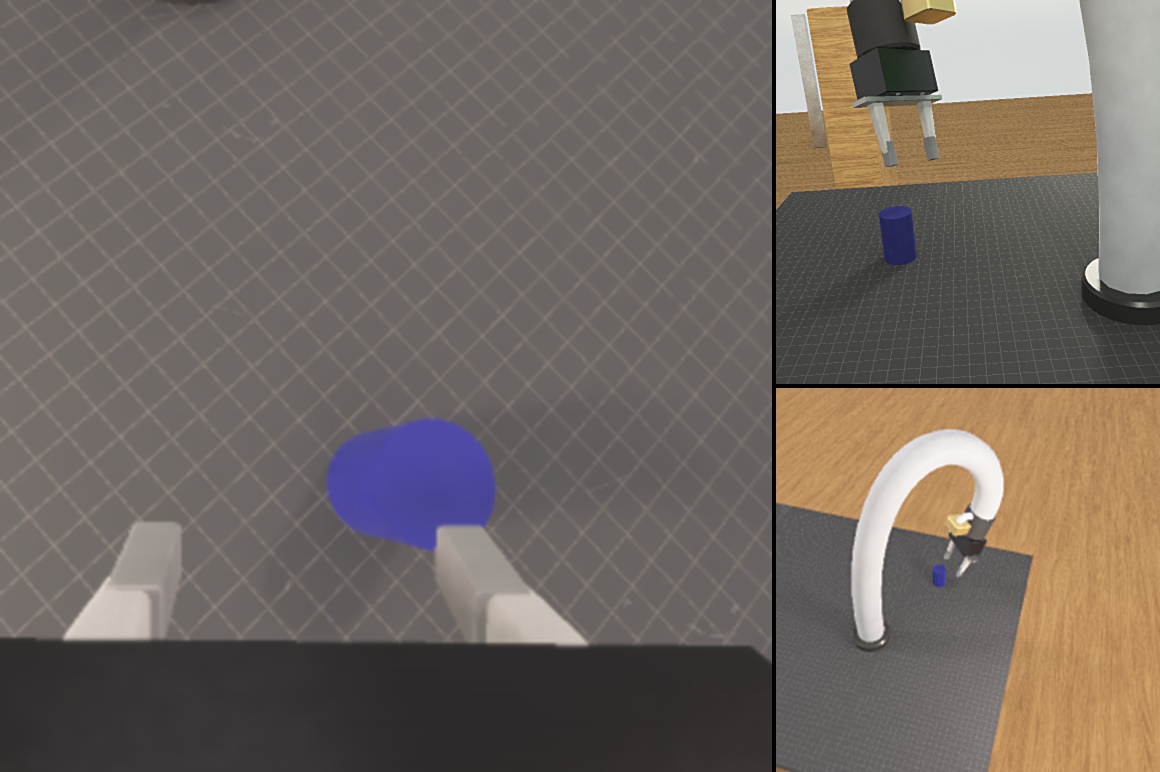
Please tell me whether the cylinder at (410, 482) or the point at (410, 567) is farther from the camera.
The point at (410, 567).
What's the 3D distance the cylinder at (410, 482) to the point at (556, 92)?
Approximately 19.6 centimeters.
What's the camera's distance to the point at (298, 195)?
Approximately 25.6 centimeters.
